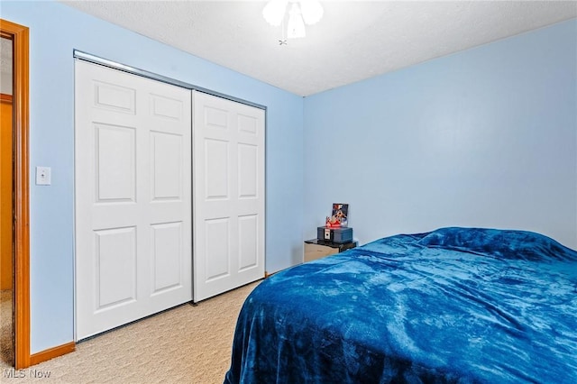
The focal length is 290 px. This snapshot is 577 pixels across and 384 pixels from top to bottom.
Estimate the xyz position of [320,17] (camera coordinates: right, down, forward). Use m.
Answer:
(0.20, -1.11, 1.84)

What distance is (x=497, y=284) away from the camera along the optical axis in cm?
145

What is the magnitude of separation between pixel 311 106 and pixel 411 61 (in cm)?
133

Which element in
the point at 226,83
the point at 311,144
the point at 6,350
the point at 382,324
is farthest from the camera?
the point at 311,144

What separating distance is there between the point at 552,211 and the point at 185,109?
3069 millimetres

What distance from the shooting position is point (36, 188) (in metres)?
1.82

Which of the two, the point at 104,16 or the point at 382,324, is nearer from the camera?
the point at 382,324

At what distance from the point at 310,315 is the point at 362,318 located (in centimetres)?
20

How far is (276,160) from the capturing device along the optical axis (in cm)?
350

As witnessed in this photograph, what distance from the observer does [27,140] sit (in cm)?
176

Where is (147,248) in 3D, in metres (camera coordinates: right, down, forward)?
(-1.17, 0.47, 2.40)

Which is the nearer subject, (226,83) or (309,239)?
(226,83)

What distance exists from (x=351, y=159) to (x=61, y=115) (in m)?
2.66

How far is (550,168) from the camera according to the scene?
7.11 feet

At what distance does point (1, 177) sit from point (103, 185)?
1.88 m

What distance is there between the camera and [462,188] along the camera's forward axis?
257 centimetres

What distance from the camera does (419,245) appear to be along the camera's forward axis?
2.36 meters

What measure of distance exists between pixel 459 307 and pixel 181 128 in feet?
7.94

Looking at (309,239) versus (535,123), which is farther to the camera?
(309,239)

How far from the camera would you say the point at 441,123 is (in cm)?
270

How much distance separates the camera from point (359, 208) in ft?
10.8

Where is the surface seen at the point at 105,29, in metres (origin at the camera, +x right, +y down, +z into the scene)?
(-1.33, -1.19, 2.12)

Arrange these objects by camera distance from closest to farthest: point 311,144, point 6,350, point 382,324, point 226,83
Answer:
point 382,324
point 6,350
point 226,83
point 311,144
